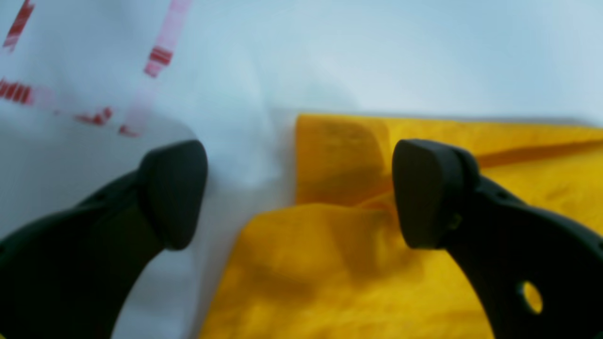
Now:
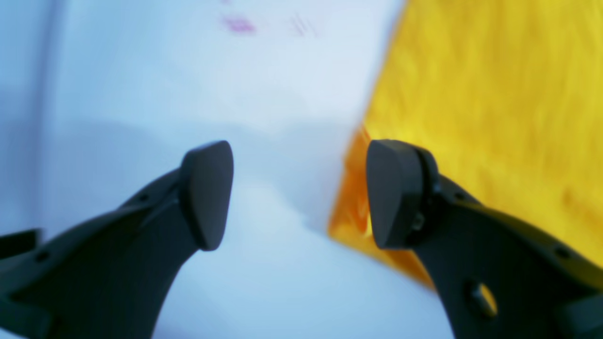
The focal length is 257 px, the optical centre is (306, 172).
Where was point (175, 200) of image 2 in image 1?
on the gripper
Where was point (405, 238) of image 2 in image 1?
on the gripper
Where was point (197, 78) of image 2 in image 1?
out of view
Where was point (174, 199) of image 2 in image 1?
on the gripper
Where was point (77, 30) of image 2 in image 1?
out of view
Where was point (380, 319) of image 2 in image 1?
out of view
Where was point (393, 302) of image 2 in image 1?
out of view
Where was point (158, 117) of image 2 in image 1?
out of view
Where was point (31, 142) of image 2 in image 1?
out of view
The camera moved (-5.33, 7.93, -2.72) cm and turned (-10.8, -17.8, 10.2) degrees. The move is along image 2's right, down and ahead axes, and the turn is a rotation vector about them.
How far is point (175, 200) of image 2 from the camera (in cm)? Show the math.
Match in image 1: it moves with the camera, so can't triangulate
Estimated depth ~ 7.7 cm
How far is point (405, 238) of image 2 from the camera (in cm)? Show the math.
Match in image 1: it moves with the camera, so can't triangulate
Estimated depth ~ 8.5 cm
